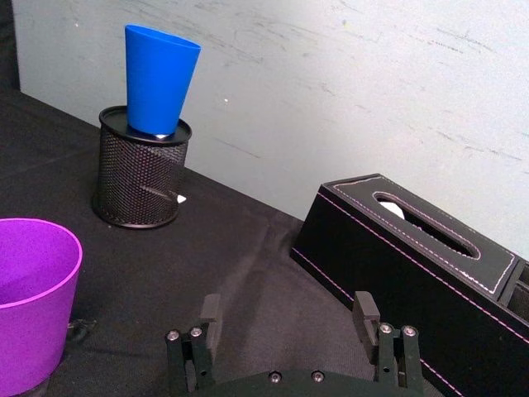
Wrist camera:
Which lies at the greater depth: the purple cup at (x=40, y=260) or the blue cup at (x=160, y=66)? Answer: blue cup
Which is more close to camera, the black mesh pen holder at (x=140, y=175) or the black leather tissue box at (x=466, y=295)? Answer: black leather tissue box
